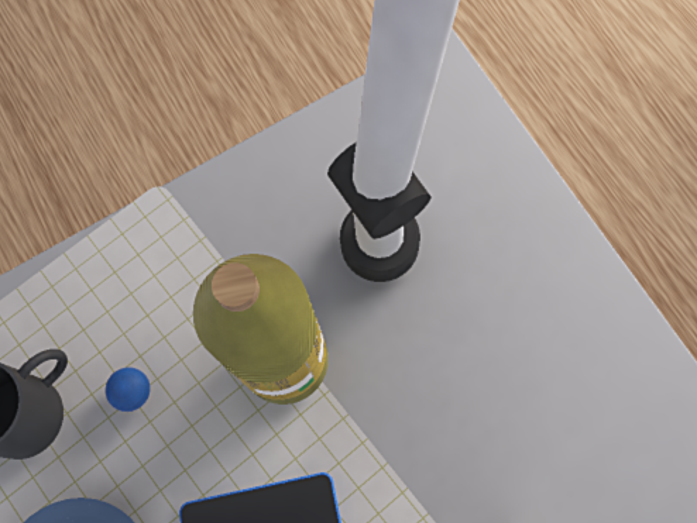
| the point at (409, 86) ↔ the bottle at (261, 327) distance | 20.1cm |
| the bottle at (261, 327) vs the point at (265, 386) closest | The bottle at (261, 327) |
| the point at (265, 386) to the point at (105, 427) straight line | 22.0cm |
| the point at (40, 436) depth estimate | 83.5cm |
